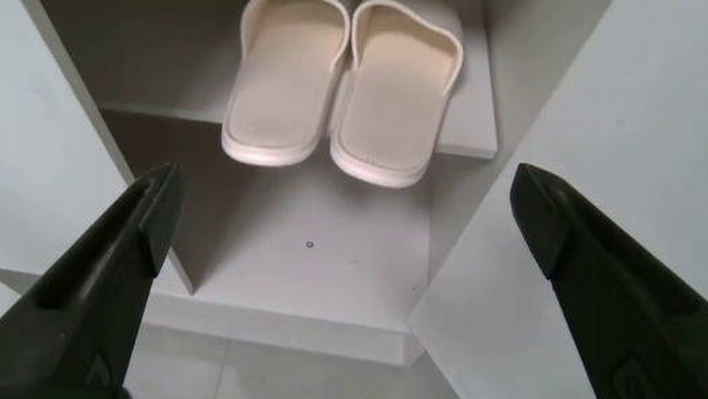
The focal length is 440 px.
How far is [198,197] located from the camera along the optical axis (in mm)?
552

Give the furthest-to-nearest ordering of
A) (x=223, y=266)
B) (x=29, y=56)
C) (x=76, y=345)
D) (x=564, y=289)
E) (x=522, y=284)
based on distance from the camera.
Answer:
1. (x=223, y=266)
2. (x=522, y=284)
3. (x=29, y=56)
4. (x=564, y=289)
5. (x=76, y=345)

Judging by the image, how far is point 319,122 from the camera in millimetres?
322

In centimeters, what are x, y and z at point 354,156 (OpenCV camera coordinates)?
(0.0, -3.0, 30.5)

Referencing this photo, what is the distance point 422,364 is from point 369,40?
1.474 feet

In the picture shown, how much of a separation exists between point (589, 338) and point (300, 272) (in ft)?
1.44

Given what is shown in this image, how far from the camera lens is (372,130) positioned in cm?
32.1

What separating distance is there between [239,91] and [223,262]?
245 mm

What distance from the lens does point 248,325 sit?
612 millimetres

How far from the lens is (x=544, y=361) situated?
0.33 meters

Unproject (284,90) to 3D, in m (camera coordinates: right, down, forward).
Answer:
(-0.056, -0.086, 0.343)

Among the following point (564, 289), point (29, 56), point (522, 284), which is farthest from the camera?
point (522, 284)

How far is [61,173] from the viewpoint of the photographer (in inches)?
11.82

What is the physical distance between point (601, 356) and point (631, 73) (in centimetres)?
13.1

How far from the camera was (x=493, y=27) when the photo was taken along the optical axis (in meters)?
0.37

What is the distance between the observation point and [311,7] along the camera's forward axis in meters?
0.38

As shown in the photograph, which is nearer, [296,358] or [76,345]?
[76,345]

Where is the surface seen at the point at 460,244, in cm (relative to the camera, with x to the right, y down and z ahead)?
(7.9, 3.4, 33.9)

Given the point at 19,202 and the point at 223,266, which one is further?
the point at 223,266

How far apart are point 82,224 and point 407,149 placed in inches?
11.13

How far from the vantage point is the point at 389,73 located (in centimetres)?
35.8

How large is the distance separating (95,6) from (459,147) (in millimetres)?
355
